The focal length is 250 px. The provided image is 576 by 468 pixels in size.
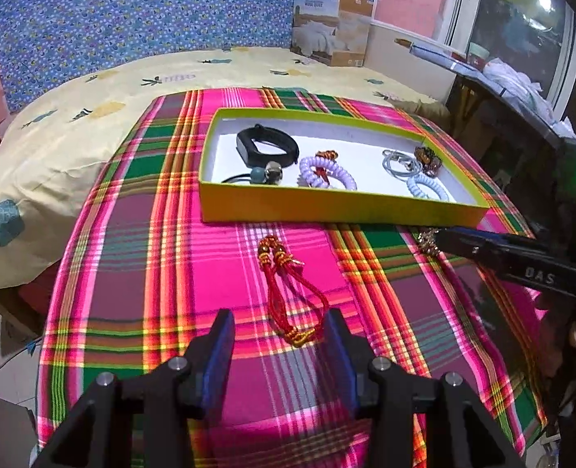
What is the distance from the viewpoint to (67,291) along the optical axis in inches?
4.46

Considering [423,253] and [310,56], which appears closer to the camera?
[423,253]

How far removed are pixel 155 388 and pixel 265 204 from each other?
13.0cm

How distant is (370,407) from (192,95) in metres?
0.452

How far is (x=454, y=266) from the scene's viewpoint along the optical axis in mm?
185

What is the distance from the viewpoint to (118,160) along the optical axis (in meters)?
0.213

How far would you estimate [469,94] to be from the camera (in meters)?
0.669

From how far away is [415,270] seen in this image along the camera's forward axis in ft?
0.570

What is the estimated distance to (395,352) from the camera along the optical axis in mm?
127

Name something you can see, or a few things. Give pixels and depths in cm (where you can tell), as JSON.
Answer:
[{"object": "cardboard box", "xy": [331, 24]}, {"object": "dark desk", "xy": [519, 112]}, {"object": "yellow-green tray", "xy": [335, 210], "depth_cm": 17.8}, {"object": "pineapple sheet", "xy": [55, 140]}, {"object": "plaid cloth", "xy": [158, 255], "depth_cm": 14.7}, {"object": "black band", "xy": [267, 146]}]

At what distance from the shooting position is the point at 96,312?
4.37 inches

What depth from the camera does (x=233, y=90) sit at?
1.258 ft

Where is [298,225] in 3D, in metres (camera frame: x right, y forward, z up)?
(0.008, 0.183, 0.006)

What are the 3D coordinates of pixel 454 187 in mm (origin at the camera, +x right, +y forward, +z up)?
(202, 256, 59)

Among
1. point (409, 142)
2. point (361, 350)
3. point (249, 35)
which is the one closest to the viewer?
point (361, 350)

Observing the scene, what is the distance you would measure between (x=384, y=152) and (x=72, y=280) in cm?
34.1

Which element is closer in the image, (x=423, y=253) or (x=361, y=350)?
(x=361, y=350)
